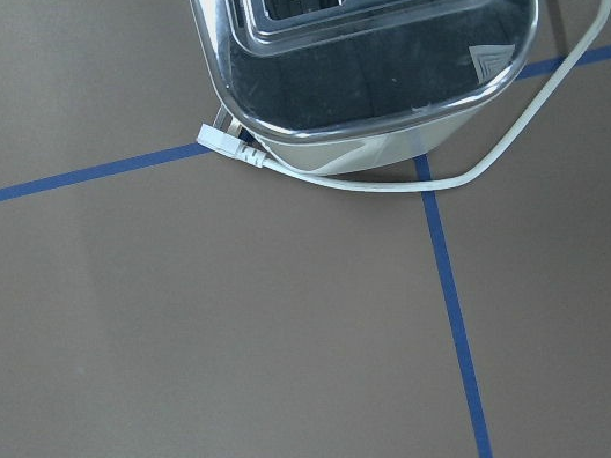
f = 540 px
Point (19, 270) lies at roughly 44cm from the camera.
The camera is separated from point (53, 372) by 44cm.
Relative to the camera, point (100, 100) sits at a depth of 43cm.
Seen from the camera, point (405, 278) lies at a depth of 42cm.
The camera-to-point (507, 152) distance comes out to 41cm.
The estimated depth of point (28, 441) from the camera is 44cm.
